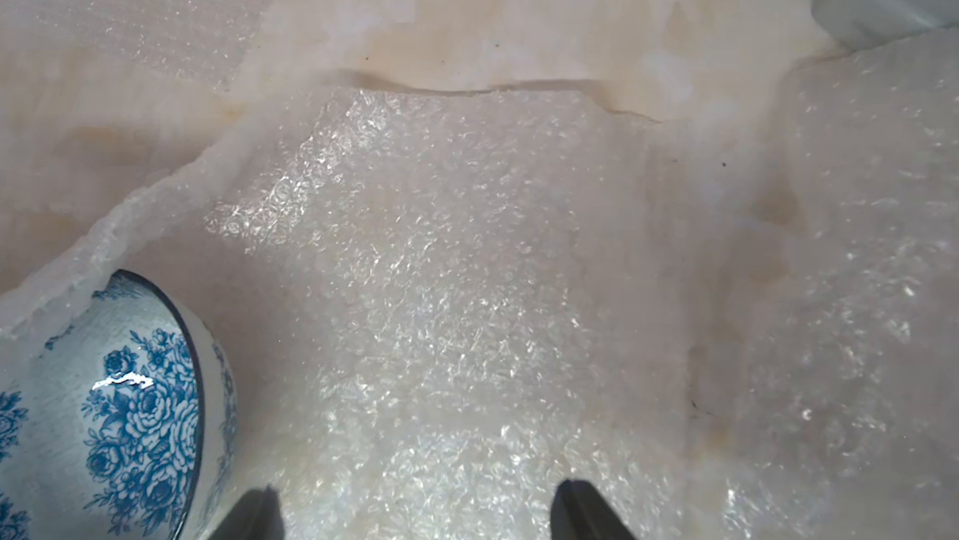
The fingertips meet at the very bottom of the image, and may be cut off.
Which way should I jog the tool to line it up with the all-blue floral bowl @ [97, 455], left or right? left
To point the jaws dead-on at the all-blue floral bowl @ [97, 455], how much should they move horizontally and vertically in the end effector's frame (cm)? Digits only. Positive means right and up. [-14.5, -10.7]
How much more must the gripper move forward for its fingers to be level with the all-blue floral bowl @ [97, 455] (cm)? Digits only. 10.5
